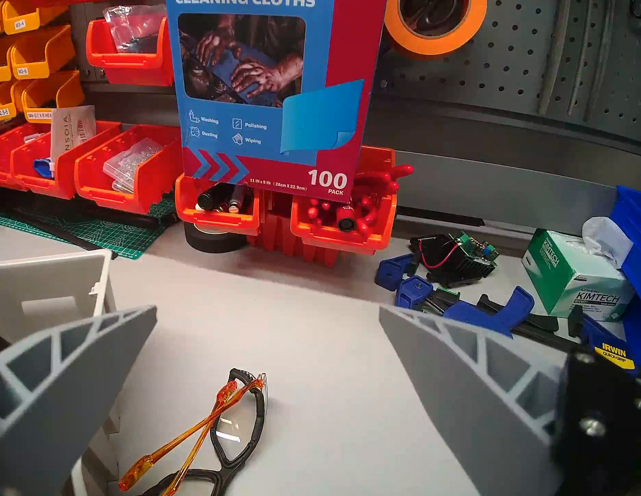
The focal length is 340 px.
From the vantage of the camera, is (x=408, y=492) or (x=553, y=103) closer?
(x=408, y=492)

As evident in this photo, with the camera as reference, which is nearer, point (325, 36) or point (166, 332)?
point (325, 36)

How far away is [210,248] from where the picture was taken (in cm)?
48.6

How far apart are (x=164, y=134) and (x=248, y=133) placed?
0.260 m

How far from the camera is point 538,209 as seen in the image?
46.4 cm

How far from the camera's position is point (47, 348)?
0.064 metres

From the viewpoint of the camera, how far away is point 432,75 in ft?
1.360

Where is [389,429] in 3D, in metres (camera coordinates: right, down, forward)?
(0.066, 0.168, 0.312)

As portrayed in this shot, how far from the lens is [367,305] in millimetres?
437

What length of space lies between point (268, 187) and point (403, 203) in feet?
0.788

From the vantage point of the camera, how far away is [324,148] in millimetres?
303

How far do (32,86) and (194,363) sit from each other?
53.9cm

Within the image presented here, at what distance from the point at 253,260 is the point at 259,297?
7.5cm

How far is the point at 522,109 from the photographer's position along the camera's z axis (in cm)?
41.8

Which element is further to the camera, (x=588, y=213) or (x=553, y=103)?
(x=588, y=213)

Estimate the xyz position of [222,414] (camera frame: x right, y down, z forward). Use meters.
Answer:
(-0.087, 0.155, 0.298)

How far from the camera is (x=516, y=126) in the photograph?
1.427 feet
